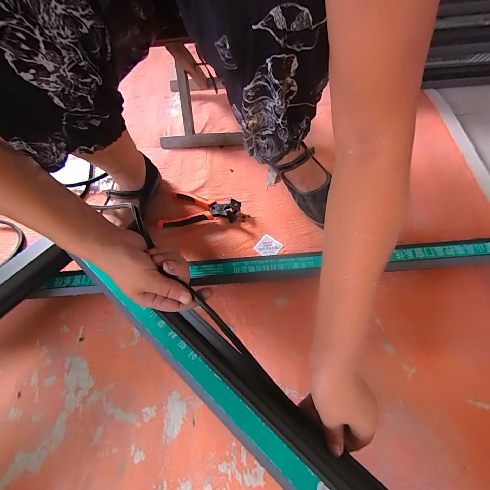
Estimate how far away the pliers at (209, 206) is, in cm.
56.0
